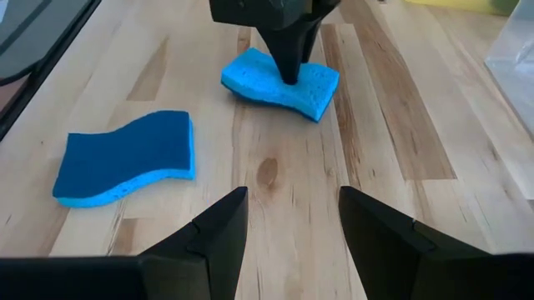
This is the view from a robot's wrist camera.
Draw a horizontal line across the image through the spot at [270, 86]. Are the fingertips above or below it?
Below.
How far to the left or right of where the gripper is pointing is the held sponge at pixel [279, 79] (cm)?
Left: 0.4 centimeters.
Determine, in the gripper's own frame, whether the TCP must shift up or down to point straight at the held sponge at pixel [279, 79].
Up.
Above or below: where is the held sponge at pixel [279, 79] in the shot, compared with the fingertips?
Above.
